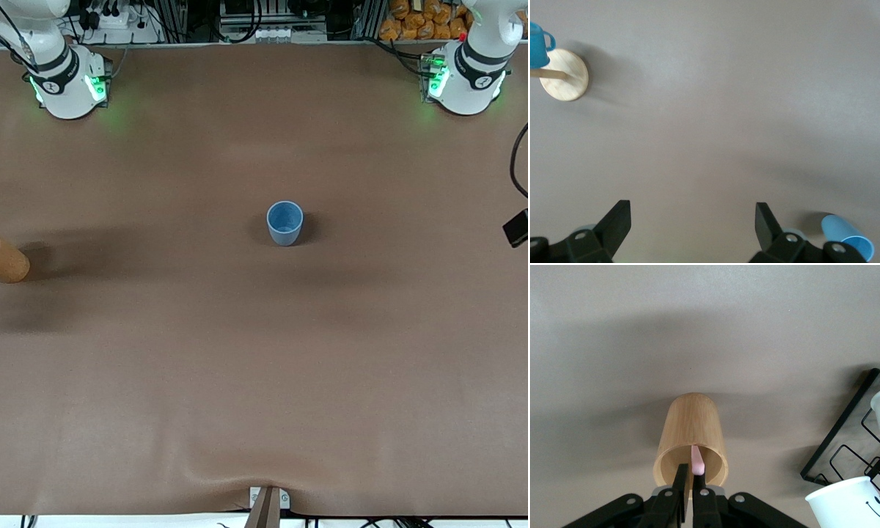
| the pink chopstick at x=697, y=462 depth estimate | 16.0 centimetres |
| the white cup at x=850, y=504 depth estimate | 27.1 centimetres |
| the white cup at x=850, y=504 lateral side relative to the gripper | right |
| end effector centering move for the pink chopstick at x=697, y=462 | right: 0.4 centimetres; up: 1.1 centimetres |
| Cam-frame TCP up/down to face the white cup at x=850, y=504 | down |
